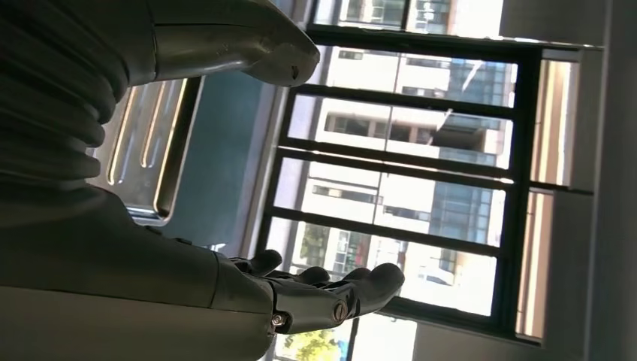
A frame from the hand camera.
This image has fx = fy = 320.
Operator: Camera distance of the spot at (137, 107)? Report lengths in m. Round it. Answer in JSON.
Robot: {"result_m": 0.3}
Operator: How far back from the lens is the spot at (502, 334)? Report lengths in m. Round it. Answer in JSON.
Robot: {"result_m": 1.6}
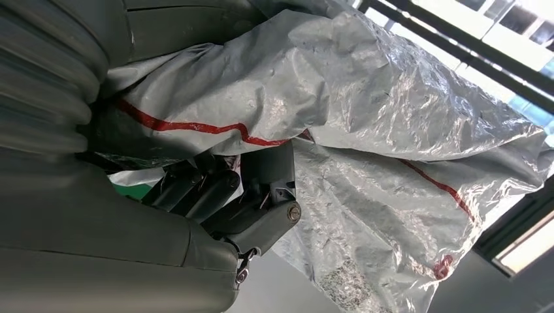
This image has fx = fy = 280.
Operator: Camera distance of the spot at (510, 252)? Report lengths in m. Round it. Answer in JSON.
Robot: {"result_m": 1.4}
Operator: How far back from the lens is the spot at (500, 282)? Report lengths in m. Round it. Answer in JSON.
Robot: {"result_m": 1.4}
